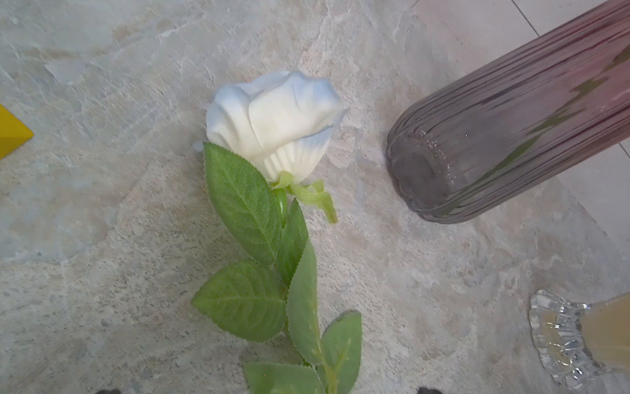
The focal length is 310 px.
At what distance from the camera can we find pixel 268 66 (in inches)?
9.29

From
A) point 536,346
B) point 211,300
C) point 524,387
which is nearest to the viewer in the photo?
point 211,300

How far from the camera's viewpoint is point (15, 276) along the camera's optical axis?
0.106 metres

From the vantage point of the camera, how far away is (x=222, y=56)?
0.212 metres

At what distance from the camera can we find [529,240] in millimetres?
398

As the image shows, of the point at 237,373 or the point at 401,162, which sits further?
the point at 401,162

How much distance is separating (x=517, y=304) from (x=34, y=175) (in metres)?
0.394

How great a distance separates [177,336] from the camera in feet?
0.440

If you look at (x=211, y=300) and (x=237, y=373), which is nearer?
(x=211, y=300)

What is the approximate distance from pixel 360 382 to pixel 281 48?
0.750 feet

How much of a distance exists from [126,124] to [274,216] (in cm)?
9.0

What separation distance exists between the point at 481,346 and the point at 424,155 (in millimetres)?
154

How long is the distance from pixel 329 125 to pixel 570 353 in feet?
1.048

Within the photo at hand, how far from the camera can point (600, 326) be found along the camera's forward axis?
1.006 feet

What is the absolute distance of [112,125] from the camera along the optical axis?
0.492 feet

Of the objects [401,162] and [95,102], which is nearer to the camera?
[95,102]

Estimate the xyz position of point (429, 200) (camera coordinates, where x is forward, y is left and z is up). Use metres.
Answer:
(0.269, -0.090, -0.004)

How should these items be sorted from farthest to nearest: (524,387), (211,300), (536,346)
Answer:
1. (536,346)
2. (524,387)
3. (211,300)

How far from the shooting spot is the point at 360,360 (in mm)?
193

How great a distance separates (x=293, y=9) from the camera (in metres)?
0.279

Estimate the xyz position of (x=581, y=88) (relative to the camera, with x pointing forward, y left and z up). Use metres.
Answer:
(0.209, -0.150, 0.057)

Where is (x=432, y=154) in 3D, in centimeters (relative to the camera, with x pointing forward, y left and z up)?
(25.5, -8.6, 2.8)

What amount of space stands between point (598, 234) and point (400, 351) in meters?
0.513
